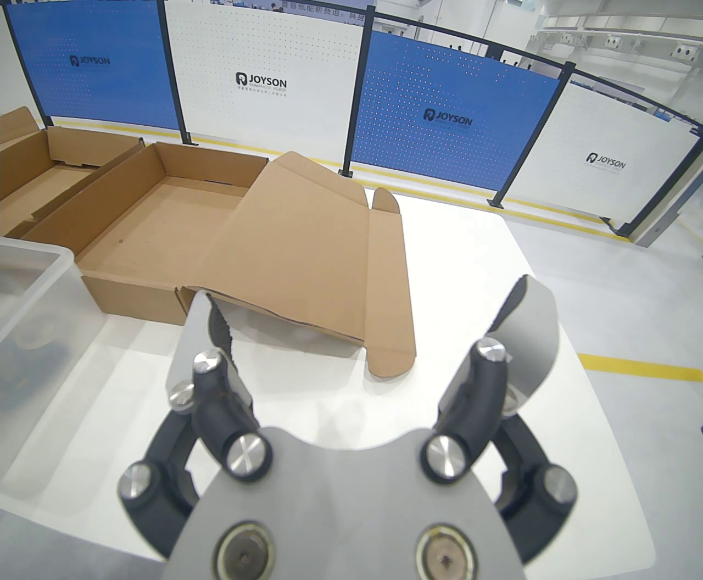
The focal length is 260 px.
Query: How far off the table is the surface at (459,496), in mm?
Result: 214
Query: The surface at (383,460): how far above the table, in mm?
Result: 211
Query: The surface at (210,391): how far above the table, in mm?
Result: 198
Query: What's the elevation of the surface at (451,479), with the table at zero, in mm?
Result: 216
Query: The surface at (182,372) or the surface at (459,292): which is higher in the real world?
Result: surface at (182,372)
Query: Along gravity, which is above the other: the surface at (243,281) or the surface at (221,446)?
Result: surface at (221,446)
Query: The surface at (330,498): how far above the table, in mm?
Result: 210
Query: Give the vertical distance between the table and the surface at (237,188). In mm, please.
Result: 0
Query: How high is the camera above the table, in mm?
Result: 279
